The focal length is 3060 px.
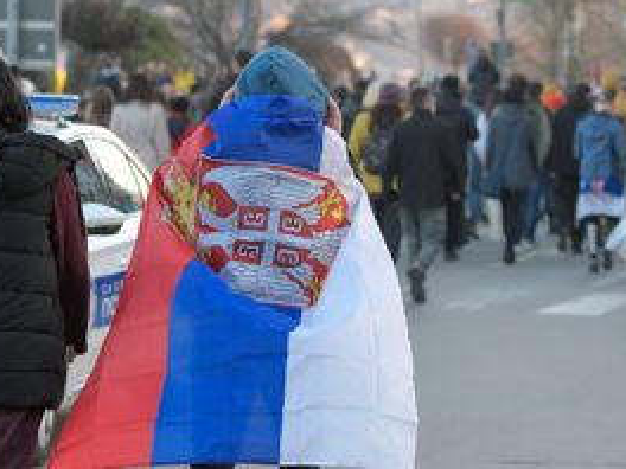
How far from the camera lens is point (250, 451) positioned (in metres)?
8.11

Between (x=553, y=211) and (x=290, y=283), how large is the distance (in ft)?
83.7

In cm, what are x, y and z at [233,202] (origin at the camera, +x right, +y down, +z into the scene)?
(-21, -9, 824)

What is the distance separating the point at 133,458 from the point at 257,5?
68.4 metres

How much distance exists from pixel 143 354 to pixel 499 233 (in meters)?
29.1

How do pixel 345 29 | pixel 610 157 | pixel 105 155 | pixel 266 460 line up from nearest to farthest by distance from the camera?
pixel 266 460, pixel 105 155, pixel 610 157, pixel 345 29

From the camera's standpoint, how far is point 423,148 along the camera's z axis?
24001 millimetres

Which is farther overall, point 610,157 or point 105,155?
point 610,157

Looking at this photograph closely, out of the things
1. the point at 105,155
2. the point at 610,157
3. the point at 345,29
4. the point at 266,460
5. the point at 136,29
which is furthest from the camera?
the point at 345,29

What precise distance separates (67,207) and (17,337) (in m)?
0.41

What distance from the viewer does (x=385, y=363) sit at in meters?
8.35

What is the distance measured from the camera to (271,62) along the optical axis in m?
8.36

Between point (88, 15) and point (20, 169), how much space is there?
47.1 m

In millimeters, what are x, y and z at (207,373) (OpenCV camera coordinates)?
(-282, 371, 8191)

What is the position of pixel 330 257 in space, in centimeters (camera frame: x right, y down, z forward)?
(5, 6, 831)

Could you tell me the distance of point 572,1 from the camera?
6654 centimetres

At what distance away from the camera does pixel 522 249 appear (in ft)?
111

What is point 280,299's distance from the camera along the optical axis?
8273mm

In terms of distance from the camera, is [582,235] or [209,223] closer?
[209,223]

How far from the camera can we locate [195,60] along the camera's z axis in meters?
76.6

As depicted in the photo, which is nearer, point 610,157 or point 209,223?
point 209,223

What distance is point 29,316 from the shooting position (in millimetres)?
8052

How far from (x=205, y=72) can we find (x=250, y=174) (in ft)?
213
